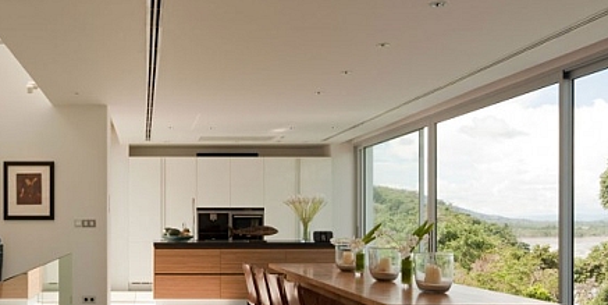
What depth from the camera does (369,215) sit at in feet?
41.6

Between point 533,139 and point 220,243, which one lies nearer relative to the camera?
point 533,139

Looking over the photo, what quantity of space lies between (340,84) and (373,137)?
4.89 metres

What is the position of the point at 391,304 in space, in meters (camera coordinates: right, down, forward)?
(0.46, 0.80, 4.03)

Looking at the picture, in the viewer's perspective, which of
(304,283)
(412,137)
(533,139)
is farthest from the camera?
(412,137)

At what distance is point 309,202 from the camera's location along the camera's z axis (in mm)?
9030

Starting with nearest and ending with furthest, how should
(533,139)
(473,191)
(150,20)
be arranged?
(150,20) → (533,139) → (473,191)

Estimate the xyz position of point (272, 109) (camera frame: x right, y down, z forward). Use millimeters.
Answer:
(-373, -493, 9037)

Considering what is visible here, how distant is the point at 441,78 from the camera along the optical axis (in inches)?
282

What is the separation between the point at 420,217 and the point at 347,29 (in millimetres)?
5461

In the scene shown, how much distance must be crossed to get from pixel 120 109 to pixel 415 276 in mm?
5100

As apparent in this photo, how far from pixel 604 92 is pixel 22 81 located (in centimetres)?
601

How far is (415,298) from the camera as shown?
4.34 meters

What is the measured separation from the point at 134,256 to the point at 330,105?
5396 millimetres

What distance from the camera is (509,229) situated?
25.8 ft

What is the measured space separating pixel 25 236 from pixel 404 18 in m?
5.28

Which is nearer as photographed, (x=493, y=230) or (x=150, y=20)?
(x=150, y=20)

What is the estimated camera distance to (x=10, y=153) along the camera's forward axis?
8412mm

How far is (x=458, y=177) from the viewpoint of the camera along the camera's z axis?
927cm

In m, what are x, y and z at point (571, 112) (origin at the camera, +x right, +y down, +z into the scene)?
(2.26, -0.33, 6.62)

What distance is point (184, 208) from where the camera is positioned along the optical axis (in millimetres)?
12671

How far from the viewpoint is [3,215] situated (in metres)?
8.32
